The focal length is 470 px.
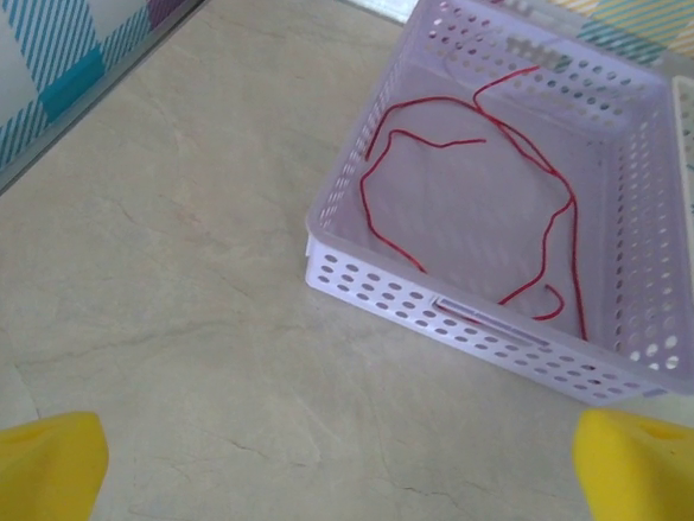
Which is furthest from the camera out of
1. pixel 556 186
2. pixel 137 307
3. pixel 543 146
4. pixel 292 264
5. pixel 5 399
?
pixel 543 146

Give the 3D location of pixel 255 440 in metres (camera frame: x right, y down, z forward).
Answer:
(-0.056, 0.111, 0.283)

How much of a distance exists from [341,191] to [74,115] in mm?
278

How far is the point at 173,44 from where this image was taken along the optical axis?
44.9 centimetres

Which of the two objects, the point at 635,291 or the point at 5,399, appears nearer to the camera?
the point at 5,399

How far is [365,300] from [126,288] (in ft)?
0.542

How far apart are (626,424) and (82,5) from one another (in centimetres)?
50.2

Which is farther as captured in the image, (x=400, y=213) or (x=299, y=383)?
(x=400, y=213)

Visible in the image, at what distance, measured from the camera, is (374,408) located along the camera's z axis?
1.017 ft

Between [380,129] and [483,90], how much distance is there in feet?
0.490

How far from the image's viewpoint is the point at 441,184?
1.396 ft

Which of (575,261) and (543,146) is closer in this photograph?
(575,261)

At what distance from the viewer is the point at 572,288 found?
0.396 meters

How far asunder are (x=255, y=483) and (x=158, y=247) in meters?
0.176

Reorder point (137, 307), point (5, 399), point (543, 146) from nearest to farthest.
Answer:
point (5, 399) → point (137, 307) → point (543, 146)

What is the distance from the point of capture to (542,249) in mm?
409

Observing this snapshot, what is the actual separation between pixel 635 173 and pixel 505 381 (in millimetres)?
241

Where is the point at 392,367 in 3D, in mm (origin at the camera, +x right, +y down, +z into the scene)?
(31, 75, 328)

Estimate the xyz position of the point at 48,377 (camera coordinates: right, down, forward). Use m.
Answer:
(-0.181, 0.071, 0.275)

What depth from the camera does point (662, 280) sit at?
33.1cm

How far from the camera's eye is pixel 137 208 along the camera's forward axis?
0.348m

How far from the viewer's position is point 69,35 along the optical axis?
0.405 metres

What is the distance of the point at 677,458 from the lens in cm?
7.0
